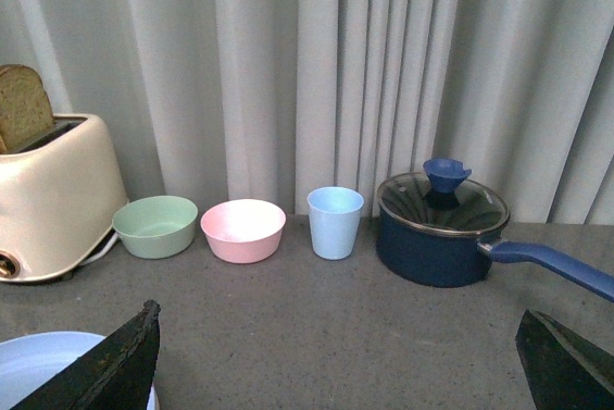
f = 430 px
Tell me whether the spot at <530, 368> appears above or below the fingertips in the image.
below

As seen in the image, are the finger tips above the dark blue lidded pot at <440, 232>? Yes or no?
no

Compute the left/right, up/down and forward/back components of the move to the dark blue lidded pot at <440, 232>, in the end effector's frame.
right: 15.4 centimetres; down: 18.8 centimetres; forward: 35.4 centimetres

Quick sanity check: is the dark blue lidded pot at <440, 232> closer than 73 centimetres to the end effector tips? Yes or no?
yes

